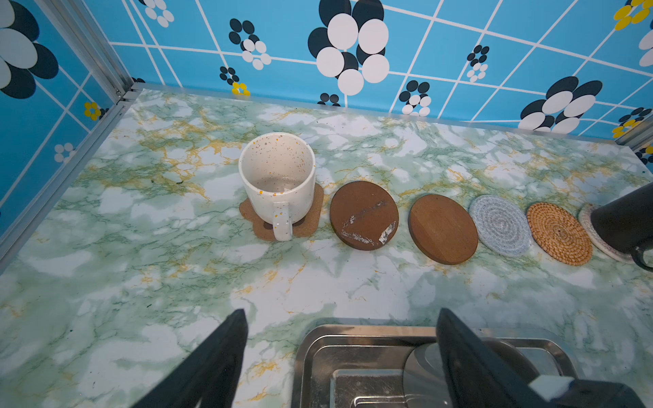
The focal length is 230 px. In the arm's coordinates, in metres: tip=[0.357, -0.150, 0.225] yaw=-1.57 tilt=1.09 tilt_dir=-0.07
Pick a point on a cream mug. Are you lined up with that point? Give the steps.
Cream mug: pixel (277, 157)
Going straight down, the gripper lands at: (313, 348)
Offset right in the image ≈ -0.067 m
Offset up in the image ≈ 0.211 m
Image right, in the arm's axes = (cos(yaw), sin(yaw)) = (cos(-1.57), sin(-1.57)) = (0.001, -1.000)
Image up, in the arm's axes = (-sin(yaw), cos(yaw)) = (1.000, 0.001)
Move = offset right × image right + offset up × image up = -0.067 × (0.001, -1.000) + 0.211 × (1.000, 0.001) = (0.211, 0.067) m
New position = tip + move = (0.357, -0.150) + (0.211, 0.067) = (0.568, -0.083) m
Length of the move = √(0.211² + 0.067²) = 0.221 m
Lined up (within 0.02 m)? 0.221 ≥ 0.02, so no
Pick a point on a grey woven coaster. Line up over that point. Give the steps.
Grey woven coaster: pixel (500, 218)
Going straight down, the gripper lands at: (313, 348)
Offset right in the image ≈ 0.302 m
Offset up in the image ≈ 0.172 m
Image right, in the arm's axes = (cos(yaw), sin(yaw)) = (cos(-1.57), sin(-1.57)) = (0.001, -1.000)
Image up, in the arm's axes = (-sin(yaw), cos(yaw)) = (1.000, 0.001)
Move = offset right × image right + offset up × image up = 0.302 × (0.001, -1.000) + 0.172 × (1.000, 0.001) = (0.172, -0.302) m
New position = tip + move = (0.357, -0.150) + (0.172, -0.302) = (0.529, -0.452) m
Length of the move = √(0.172² + (-0.302)²) = 0.348 m
Lined up before moving (within 0.02 m)? 0.348 ≥ 0.02, so no
